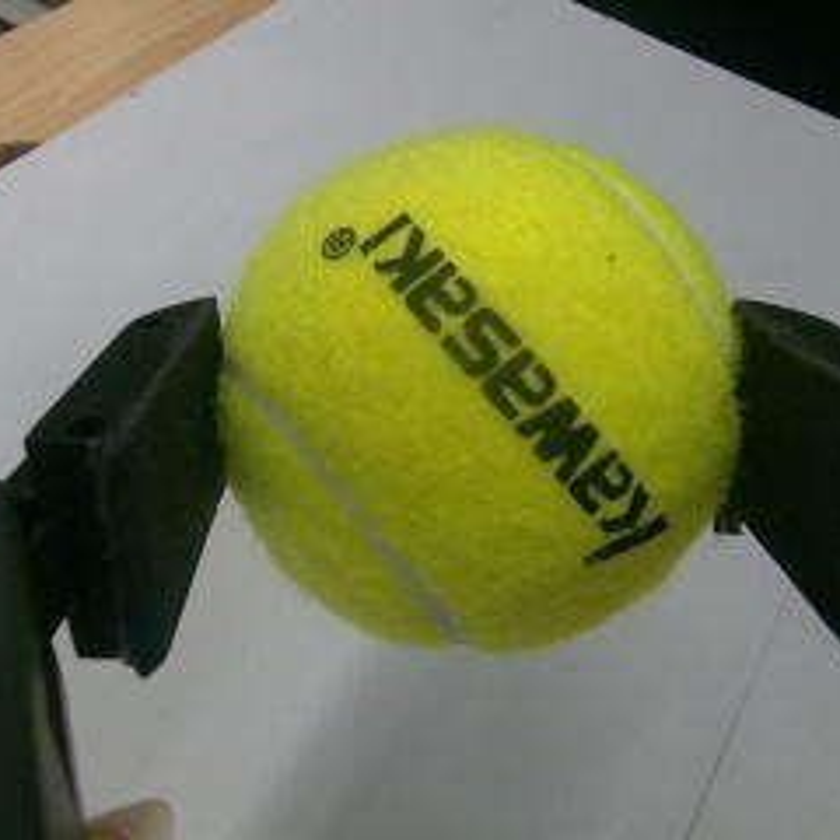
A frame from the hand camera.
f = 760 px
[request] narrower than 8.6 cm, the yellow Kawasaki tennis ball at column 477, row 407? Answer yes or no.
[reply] yes
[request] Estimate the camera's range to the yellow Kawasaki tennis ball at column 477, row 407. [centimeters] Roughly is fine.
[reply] roughly 9 cm
